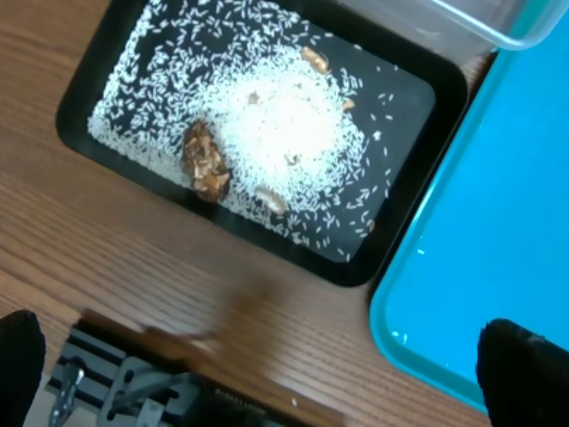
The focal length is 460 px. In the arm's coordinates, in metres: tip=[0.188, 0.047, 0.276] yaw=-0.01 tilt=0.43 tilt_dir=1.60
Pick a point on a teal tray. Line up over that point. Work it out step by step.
Teal tray: at (557, 243)
Where the gripper would land: (267, 208)
Error right in the image ≈ 0.236 m
Error up in the image ≈ -0.027 m
Image right, in the arm's axes = (cos(yaw), sin(yaw)) = (cos(-0.01), sin(-0.01)) = (1.000, -0.010)
Image up, in the arm's axes = (-sin(yaw), cos(yaw)) = (0.010, 1.000)
Move = error right × image right + error up × image up = 0.236 × (1.000, -0.010) + (-0.027) × (0.010, 1.000) = (0.236, -0.029) m
Target = tip + move = (0.188, 0.047) + (0.236, -0.029) = (0.424, 0.018) m
Length of the move = √(0.236² + (-0.029)²) = 0.238 m
Lined up to begin with (within 0.02 m)? 0.238 ≥ 0.02, so no
